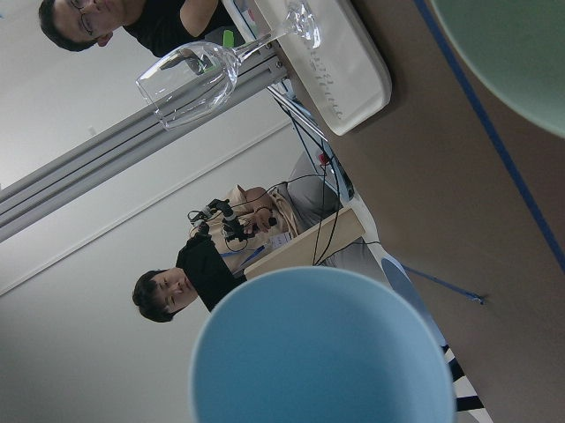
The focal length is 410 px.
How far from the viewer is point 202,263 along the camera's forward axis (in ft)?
4.084

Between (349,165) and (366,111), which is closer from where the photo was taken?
(366,111)

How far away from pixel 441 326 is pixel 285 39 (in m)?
0.507

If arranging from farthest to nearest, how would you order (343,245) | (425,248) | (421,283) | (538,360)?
(343,245)
(421,283)
(425,248)
(538,360)

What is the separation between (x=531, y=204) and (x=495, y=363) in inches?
13.30

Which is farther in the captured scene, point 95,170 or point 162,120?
point 95,170

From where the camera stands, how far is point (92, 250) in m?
2.464

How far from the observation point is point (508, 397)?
0.564 metres

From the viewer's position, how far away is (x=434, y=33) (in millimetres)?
273

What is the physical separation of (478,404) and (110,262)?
87.10 inches

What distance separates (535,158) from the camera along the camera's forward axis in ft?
0.829

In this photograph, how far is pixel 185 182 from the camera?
2505mm

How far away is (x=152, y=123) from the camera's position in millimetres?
623

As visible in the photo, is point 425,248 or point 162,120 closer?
point 162,120

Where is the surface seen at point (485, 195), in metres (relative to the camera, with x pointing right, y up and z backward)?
(0.162, 0.015, -0.328)

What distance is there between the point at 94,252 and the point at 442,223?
95.37 inches

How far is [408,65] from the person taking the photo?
32.4 centimetres

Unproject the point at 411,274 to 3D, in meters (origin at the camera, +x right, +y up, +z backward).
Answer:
(0.208, -0.098, -0.661)

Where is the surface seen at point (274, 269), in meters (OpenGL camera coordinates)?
(-0.025, -0.173, -1.282)

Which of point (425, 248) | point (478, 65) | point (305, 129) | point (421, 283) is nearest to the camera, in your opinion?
point (478, 65)

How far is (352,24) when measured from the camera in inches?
13.48

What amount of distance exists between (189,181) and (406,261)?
6.674 ft

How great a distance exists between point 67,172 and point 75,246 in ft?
6.791
